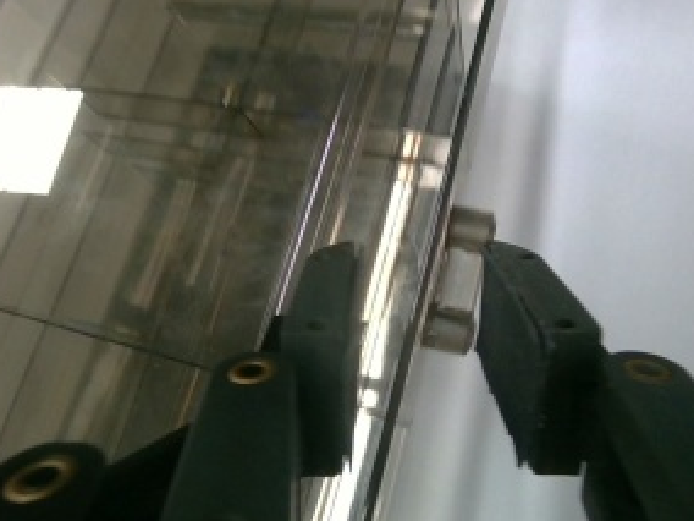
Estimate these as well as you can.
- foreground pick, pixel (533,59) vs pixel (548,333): Pixel (548,333)
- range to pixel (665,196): 20.6 cm
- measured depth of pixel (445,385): 20.5 cm
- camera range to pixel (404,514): 19.6 cm
